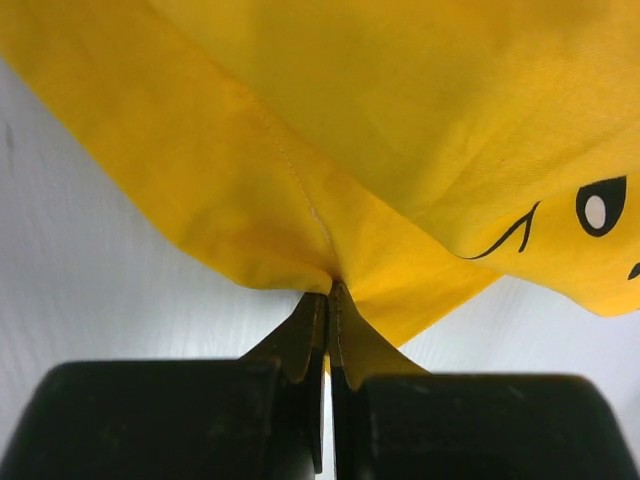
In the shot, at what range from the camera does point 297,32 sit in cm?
9.7

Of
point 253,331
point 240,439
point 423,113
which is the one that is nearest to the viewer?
point 240,439

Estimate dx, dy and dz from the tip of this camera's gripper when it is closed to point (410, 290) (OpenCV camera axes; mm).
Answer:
(32, 0, 2)

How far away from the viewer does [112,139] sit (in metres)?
0.098

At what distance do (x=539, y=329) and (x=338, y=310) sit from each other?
15.0 centimetres

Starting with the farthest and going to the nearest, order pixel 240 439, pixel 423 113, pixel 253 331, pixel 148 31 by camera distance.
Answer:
1. pixel 253 331
2. pixel 423 113
3. pixel 148 31
4. pixel 240 439

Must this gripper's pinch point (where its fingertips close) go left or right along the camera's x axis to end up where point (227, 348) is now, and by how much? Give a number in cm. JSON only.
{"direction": "left", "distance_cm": 3.8}

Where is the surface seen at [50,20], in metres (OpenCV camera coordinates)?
(-0.059, -0.047, 0.083)

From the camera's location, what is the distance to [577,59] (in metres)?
0.107

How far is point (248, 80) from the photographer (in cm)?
10.1

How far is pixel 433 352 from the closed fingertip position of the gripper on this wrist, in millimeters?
73

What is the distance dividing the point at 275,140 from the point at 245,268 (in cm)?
4.2

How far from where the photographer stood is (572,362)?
23.9 centimetres

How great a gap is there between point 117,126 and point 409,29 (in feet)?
0.256

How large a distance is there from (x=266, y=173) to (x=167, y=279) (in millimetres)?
47

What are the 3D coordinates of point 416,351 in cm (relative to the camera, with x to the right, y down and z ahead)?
(4.3, 5.2, 18.3)

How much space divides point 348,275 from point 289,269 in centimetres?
2.1

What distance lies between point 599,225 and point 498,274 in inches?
1.65

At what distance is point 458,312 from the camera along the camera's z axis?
0.178 meters

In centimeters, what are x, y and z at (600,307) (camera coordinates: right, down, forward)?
(12.8, 3.1, 18.0)

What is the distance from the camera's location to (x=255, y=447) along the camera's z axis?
0.104ft

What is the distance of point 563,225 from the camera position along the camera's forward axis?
0.147 m

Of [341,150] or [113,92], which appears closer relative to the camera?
[113,92]

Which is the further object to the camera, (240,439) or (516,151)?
(516,151)

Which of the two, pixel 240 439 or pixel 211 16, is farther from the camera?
pixel 211 16

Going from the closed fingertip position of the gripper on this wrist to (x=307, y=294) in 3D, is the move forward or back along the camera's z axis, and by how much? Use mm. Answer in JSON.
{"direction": "back", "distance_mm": 21}

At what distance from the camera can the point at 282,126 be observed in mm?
111
